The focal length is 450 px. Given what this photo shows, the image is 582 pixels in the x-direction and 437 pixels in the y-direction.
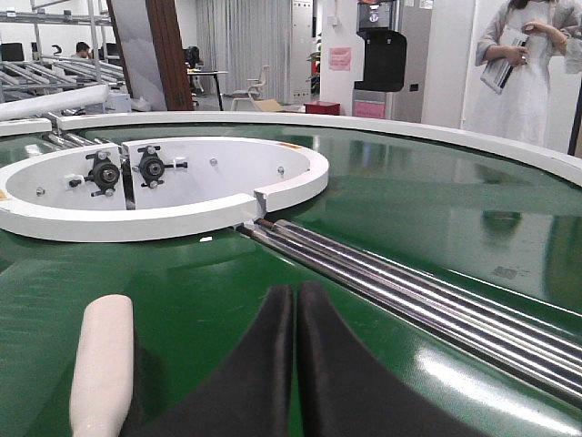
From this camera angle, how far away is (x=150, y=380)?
1.221 ft

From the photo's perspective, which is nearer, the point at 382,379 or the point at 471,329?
the point at 382,379

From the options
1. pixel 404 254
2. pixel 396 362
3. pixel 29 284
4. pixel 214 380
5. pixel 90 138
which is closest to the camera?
pixel 214 380

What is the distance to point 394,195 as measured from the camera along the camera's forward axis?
0.84 m

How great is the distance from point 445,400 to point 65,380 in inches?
11.95

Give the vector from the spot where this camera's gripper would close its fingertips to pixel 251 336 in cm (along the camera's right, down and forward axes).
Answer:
(-0.8, -0.3, -2.9)

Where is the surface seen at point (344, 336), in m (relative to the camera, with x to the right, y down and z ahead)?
(0.010, 0.027, 0.090)

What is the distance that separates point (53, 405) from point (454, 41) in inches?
138.82

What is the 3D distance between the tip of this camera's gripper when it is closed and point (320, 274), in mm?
428

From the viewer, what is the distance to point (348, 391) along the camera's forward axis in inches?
2.73

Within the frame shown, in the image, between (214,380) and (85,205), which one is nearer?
(214,380)

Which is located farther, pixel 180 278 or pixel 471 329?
pixel 180 278

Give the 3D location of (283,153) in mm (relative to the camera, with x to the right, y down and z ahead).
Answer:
(-20, -119, 1069)

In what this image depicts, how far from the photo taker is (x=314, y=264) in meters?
0.57

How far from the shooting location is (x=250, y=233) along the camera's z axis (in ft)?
2.20

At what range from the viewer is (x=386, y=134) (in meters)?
1.49

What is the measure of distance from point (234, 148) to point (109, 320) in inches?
32.56

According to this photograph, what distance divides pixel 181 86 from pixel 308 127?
760mm

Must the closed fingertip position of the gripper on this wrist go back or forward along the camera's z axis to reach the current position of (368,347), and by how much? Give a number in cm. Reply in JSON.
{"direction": "forward", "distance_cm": 28.8}

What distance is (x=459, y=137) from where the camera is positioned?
1.29 m

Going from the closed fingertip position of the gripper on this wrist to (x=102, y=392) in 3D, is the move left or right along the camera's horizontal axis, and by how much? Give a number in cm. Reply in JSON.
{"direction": "left", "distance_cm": 11.7}

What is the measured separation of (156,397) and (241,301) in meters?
0.15

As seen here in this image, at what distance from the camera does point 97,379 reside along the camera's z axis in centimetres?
29.1

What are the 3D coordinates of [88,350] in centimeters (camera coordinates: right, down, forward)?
(-14.3, 10.3, 32.0)

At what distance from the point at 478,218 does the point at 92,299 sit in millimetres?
575

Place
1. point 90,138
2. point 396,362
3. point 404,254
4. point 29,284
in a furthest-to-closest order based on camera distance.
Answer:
point 90,138 → point 404,254 → point 29,284 → point 396,362

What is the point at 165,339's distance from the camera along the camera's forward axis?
0.42 m
